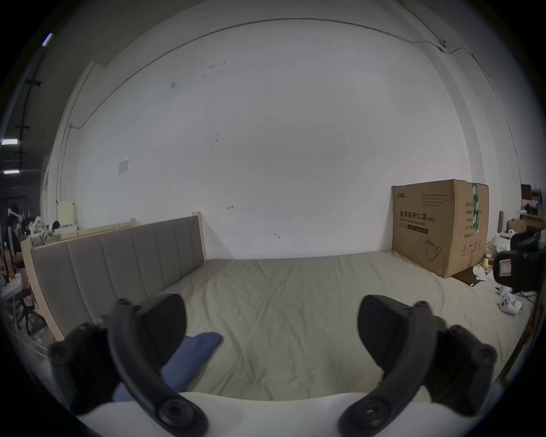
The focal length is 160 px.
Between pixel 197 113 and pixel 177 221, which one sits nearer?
pixel 177 221

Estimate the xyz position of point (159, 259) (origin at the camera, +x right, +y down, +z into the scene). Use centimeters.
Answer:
(-60.1, 20.9, 69.7)

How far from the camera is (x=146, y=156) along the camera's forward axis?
1.219 m

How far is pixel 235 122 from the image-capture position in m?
1.103

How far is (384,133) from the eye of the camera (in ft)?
3.204

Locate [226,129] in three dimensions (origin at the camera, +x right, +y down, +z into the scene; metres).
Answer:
(-0.370, -0.713, 1.116)

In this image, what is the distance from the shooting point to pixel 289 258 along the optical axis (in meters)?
1.173

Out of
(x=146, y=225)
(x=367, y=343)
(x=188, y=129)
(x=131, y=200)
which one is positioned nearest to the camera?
(x=367, y=343)

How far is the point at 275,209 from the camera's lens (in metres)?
1.147

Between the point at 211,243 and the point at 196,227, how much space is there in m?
0.181

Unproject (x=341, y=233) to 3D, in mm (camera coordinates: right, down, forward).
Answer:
(496, 104, 1115)

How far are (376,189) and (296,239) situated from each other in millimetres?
720

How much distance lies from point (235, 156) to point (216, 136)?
0.258 metres

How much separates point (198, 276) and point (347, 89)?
178.2 centimetres

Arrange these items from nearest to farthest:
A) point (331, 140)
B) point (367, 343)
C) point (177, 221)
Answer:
point (367, 343) < point (177, 221) < point (331, 140)

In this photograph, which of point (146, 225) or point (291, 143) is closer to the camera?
point (146, 225)

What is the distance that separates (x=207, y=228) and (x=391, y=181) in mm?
1507

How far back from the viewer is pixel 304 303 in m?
0.577

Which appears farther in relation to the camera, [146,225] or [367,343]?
[146,225]

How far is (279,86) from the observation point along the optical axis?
3.372ft

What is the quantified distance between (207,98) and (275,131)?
0.734 metres

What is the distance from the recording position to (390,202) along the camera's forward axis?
104.3 cm

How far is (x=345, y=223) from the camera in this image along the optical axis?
1104 millimetres
